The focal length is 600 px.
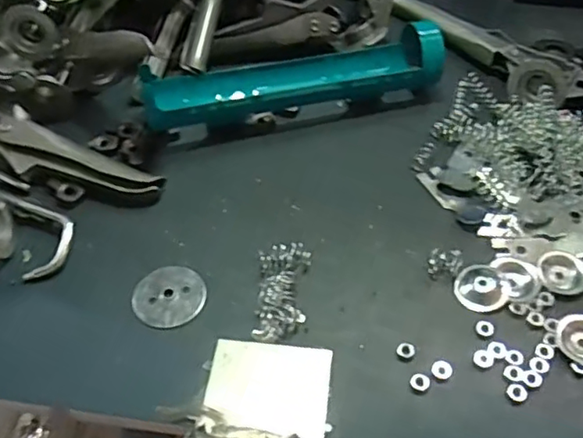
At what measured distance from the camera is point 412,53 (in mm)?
519

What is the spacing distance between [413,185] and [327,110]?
109 mm

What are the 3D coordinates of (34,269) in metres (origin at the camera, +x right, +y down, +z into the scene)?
(-0.179, 0.035, 0.418)

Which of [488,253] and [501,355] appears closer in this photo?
[501,355]

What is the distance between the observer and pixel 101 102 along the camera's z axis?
52.3cm

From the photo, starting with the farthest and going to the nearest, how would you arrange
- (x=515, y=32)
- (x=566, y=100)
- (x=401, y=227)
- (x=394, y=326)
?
(x=515, y=32), (x=566, y=100), (x=401, y=227), (x=394, y=326)

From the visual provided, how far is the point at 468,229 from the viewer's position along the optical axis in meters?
0.430

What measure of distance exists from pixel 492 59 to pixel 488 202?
0.157 m

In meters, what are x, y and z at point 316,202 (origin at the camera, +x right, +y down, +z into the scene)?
(0.018, -0.013, 0.450)

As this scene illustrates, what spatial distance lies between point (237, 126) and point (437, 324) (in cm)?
22.9

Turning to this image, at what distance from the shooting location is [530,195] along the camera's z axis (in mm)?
442

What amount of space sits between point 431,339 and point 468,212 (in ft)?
0.361

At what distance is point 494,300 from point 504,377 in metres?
0.053

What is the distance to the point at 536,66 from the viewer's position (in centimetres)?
49.1

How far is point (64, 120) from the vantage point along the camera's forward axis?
507mm

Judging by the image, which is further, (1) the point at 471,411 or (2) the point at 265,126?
(2) the point at 265,126

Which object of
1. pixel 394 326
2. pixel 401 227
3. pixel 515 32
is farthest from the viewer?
pixel 515 32

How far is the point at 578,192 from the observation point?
436 millimetres

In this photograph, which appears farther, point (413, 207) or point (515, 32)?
point (515, 32)

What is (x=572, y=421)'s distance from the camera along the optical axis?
13.40 inches

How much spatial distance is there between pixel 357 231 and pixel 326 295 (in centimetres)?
5.9

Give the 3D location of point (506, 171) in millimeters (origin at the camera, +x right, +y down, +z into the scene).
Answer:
(162, -36, 453)

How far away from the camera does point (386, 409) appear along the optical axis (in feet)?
1.148
